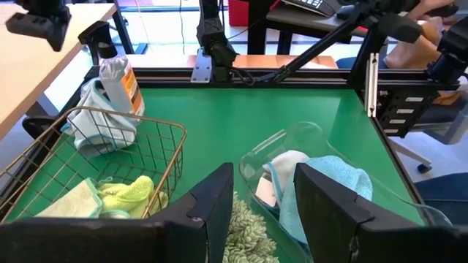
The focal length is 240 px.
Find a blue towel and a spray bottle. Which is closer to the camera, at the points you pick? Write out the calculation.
Blue towel: pixel (352, 176), depth ≈ 29.0 cm
Spray bottle: pixel (118, 77), depth ≈ 45.0 cm
Compare the depths: 29.0 < 45.0
Answer: blue towel
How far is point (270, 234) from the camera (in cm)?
38.6
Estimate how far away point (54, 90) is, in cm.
69.2
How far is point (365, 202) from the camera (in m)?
0.068
